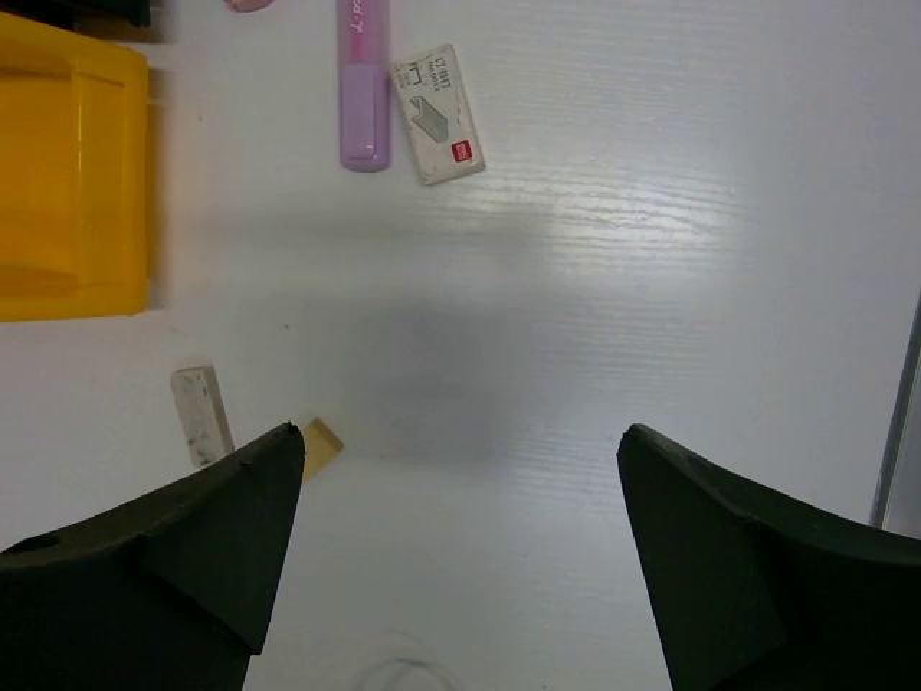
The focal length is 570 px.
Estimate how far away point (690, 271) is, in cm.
27.3
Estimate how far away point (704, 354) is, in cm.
28.1
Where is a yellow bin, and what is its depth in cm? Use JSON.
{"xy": [72, 89], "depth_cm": 23.9}
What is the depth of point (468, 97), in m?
0.27
